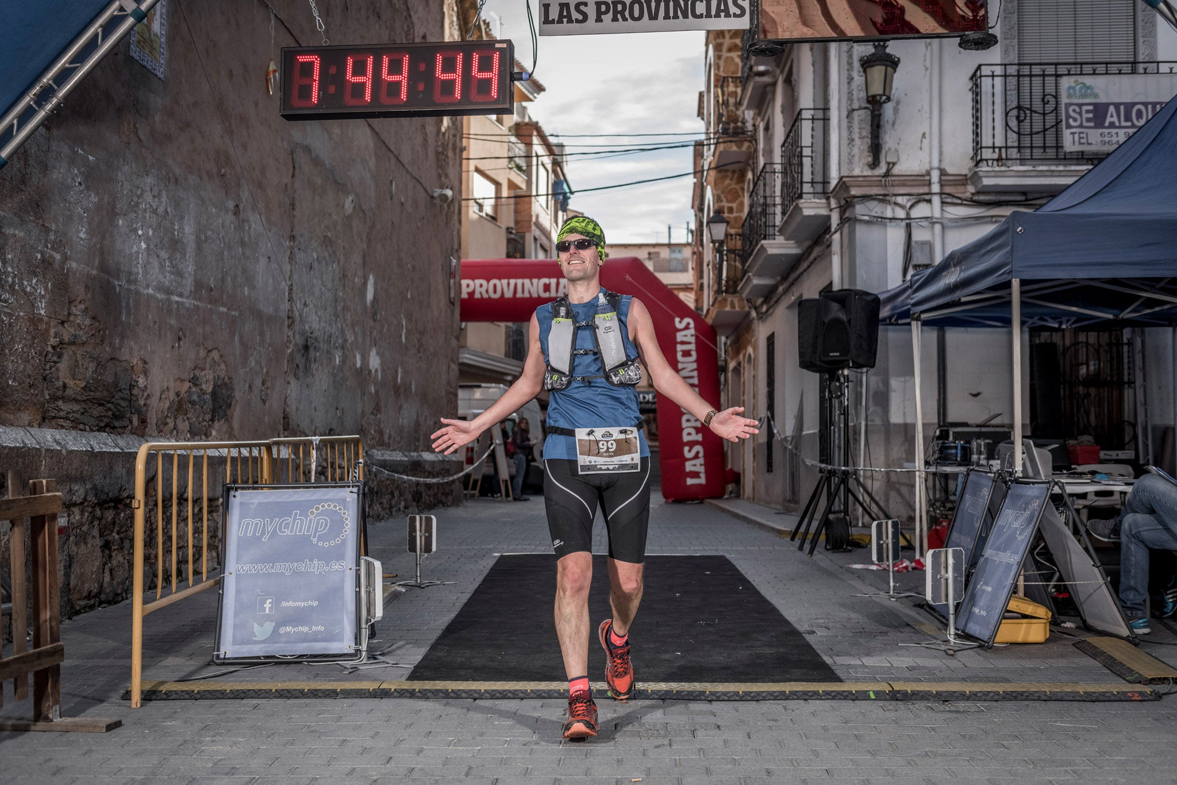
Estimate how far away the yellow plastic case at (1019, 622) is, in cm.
619.5
